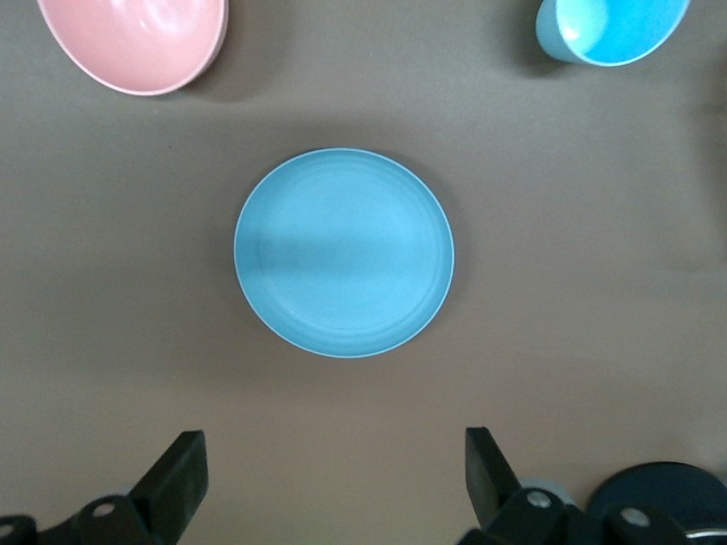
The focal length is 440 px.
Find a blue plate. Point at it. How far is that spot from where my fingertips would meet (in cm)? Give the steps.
Where the fingertips would meet: at (337, 434), depth ≈ 16.4 cm
Blue plate: at (344, 253), depth ≈ 42.1 cm
Forward = object depth − fingertip depth = 42.1 − 16.4 = 25.7 cm
Right of the fingertips ≈ -1.0 cm
Down from the fingertips ≈ -7.9 cm
Distance = √(forward² + right² + down²) = √(25.7² + (-1.0)² + (-7.9)²) = 26.9 cm
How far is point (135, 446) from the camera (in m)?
0.524
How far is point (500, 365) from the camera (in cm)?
45.1
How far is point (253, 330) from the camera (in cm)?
45.6
